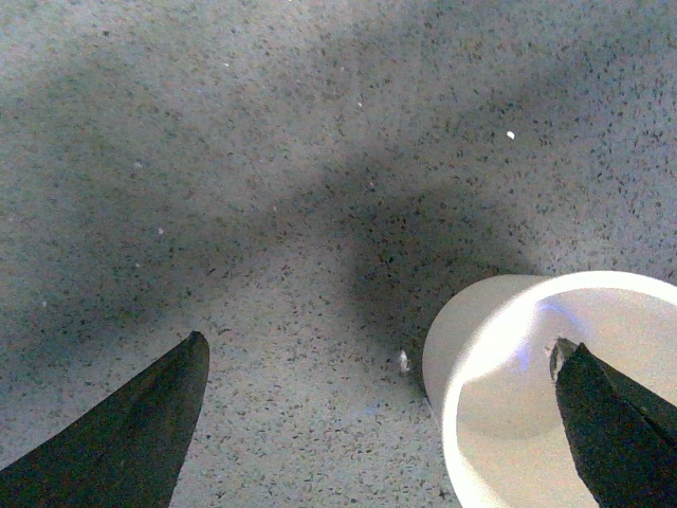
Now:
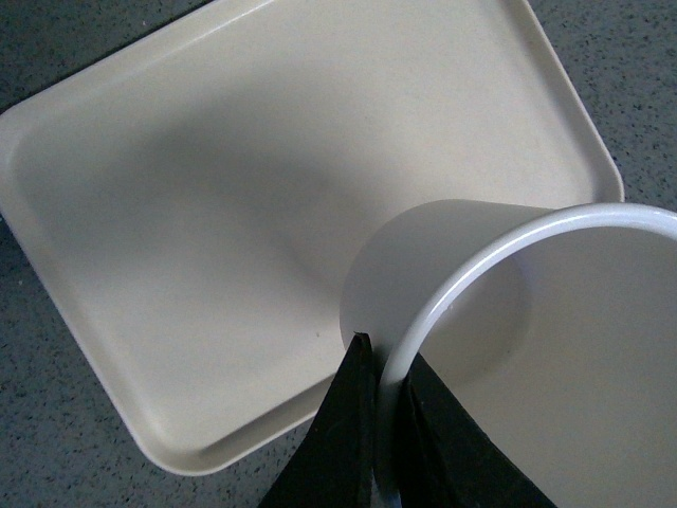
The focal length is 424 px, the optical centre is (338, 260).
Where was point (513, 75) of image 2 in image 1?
out of view
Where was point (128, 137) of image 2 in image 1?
out of view
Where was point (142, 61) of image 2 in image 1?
out of view
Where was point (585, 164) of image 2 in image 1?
out of view
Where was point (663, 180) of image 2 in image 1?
out of view
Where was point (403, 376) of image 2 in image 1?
on the gripper
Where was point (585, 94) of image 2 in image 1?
out of view
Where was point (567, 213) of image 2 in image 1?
moved
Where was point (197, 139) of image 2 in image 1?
out of view
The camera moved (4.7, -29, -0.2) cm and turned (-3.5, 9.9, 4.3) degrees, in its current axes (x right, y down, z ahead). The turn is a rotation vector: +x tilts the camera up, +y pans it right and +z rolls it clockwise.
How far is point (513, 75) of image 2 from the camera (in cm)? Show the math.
Match in image 1: out of view, so can't triangulate
Estimated depth ≈ 23.7 cm
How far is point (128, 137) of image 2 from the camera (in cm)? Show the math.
Match in image 1: out of view, so can't triangulate
Estimated depth ≈ 21.7 cm
